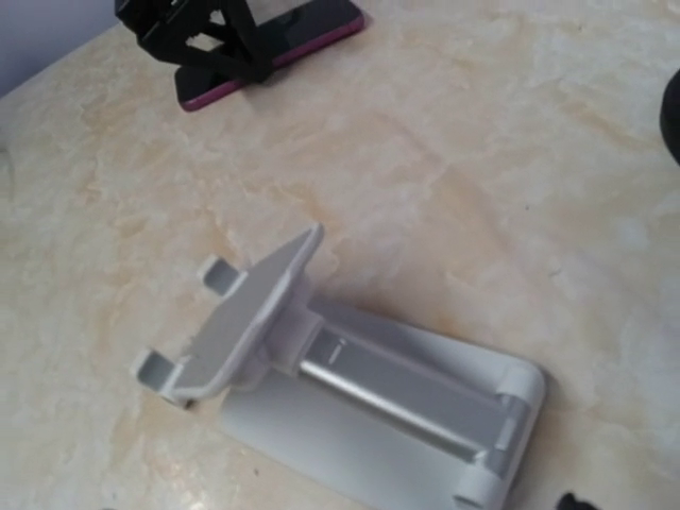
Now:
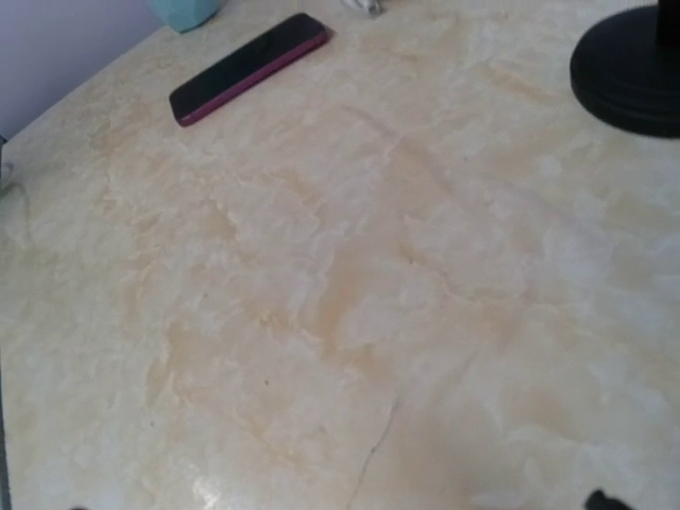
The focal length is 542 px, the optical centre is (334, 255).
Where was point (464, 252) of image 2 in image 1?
[520, 337]
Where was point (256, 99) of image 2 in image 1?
[274, 89]
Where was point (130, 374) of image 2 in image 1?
[93, 424]
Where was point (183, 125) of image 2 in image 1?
[186, 110]
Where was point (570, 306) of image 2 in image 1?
[648, 433]
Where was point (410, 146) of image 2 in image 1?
[459, 178]
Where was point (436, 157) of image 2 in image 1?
[490, 199]
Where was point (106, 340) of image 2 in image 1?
[71, 372]
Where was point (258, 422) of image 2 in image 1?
out of view
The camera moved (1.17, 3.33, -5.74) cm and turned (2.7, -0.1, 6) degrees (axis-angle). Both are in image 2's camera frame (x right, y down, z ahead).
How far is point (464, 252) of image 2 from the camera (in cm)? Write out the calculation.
In image 1: (520, 337)
Lens distortion: small
Corrected for the turn = (520, 337) rotated by (-2.7, 0.1, -6) degrees = (531, 343)
Disparity in y = 343 - 252 = 91 px
Pixels from centre = 343 - 255 = 88 px
Depth = (focal length * move down - pixels from centre * move ahead) / disparity = (542 * 3.33 - 88 * (-5.74)) / 91 = (1804.86 - (-505.12)) / 91 = 2309.98 / 91 = 25.4 cm
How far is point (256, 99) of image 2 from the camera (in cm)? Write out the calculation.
In image 1: (274, 89)
Lens distortion: small
Corrected for the turn = (274, 89) rotated by (-2.7, 0.1, -6) degrees = (260, 124)
Disparity in y = 124 - 99 = 25 px
Pixels from centre = 124 - 255 = -131 px
Depth = (focal length * move down - pixels from centre * move ahead) / disparity = (542 * 3.33 - (-131) * (-5.74)) / 25 = (1804.86 - 751.94) / 25 = 1052.92 / 25 = 42.1 cm
